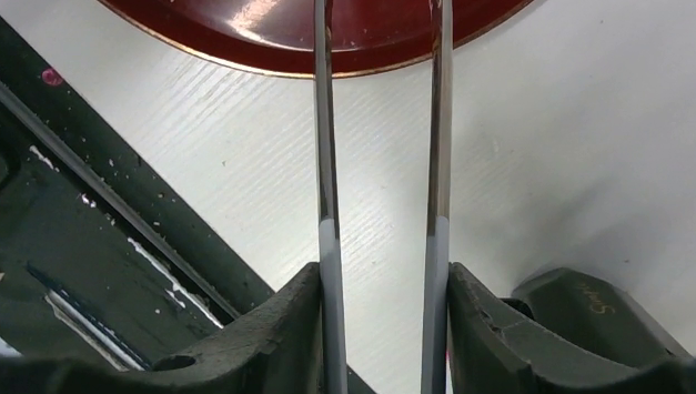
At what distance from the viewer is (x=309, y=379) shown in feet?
0.341

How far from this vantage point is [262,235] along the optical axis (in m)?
0.278

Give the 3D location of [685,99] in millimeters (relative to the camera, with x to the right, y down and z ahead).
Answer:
(171, -50, 229)

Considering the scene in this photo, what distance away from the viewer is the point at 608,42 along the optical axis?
0.741 feet

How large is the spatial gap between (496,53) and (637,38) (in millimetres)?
68

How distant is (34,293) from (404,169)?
0.233m

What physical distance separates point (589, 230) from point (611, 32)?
0.103 m

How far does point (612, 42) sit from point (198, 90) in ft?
0.685

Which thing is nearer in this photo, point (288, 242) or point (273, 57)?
point (273, 57)

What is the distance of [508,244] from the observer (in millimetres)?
263

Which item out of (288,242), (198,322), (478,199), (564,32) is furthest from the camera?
(198,322)

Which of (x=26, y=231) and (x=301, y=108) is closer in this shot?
(x=301, y=108)

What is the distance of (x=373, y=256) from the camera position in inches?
10.82

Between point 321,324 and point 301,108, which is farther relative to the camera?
point 301,108

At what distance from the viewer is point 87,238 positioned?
0.288 meters

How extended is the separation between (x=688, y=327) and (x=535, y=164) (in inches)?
5.63

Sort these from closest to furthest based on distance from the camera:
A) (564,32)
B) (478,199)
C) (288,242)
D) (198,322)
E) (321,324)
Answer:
(321,324) < (564,32) < (478,199) < (288,242) < (198,322)

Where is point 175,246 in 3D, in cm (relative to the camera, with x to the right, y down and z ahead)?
(-10.2, 3.0, 29.6)

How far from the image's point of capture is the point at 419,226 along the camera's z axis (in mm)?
266

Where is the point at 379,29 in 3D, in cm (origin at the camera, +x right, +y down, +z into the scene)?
(1.6, -8.0, 23.4)

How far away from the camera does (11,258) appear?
0.294m

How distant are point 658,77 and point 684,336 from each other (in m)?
0.158

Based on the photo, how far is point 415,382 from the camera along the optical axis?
29.8 centimetres
